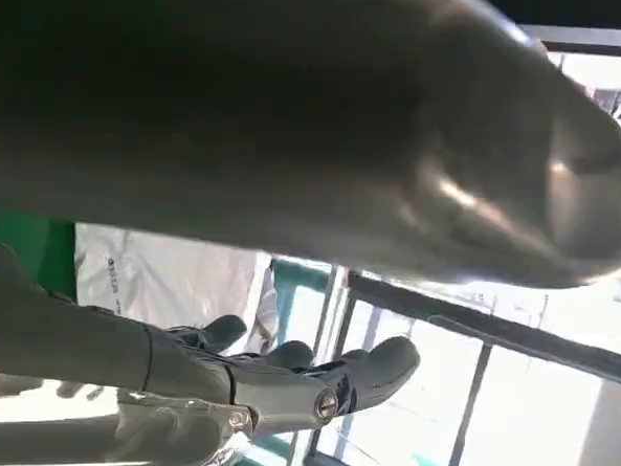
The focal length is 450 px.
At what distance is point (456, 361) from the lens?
295.5 centimetres

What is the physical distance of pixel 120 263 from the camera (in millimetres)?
400

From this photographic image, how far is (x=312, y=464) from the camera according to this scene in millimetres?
3353

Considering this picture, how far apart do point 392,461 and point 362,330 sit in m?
0.91

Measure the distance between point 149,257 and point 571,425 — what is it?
296.9cm

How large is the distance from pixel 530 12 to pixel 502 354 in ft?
8.95

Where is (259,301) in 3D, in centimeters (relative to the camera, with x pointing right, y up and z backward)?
(-6.6, -8.8, -58.2)

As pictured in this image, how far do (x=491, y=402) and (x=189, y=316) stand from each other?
2860 millimetres

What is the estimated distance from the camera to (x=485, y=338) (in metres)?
2.82

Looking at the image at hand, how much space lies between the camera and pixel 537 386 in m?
2.72

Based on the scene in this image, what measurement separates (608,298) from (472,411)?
104.9 centimetres

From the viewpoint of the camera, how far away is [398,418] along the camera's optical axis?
3.12 metres

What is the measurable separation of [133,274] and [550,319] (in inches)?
112.25

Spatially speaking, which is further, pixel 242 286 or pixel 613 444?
pixel 613 444

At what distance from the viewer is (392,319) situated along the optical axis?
10.395 ft

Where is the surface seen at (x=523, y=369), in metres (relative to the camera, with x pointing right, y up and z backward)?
(1.288, -0.827, -2.766)

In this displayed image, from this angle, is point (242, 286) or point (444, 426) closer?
point (242, 286)

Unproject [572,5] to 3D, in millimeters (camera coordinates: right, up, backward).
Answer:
(259, 225, -452)

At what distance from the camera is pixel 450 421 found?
295.3 cm

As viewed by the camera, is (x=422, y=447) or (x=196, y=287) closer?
(x=196, y=287)

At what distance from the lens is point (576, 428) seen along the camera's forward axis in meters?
2.61
